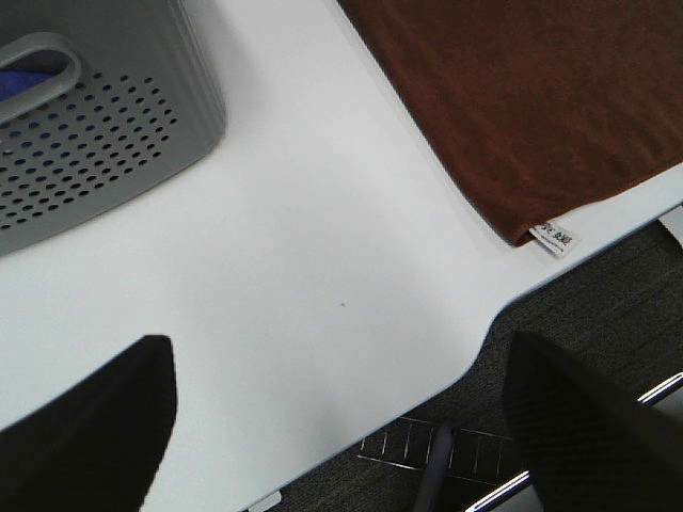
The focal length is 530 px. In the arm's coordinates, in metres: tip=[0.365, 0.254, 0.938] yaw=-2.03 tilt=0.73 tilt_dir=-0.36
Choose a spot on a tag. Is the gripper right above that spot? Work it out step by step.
Tag: at (553, 237)
Where the gripper would land: (360, 410)
Offset right in the image ~ 0.128 m
Offset up in the image ~ 0.110 m
Image right, in the arm's axes = (cos(yaw), sin(yaw)) = (cos(-2.03), sin(-2.03)) = (-0.443, -0.896)
Image up, in the arm's axes = (-sin(yaw), cos(yaw)) = (0.896, -0.443)
Move = offset right * image right + offset up * image up = 0.128 * (-0.443, -0.896) + 0.110 * (0.896, -0.443) = (0.042, -0.163) m
Target = tip + move = (0.365, 0.254) + (0.042, -0.163) = (0.407, 0.091) m
Distance to move = sqrt(0.042**2 + (-0.163)**2) = 0.168 m
Lined up (within 0.02 m)? 0.168 >= 0.02, so no
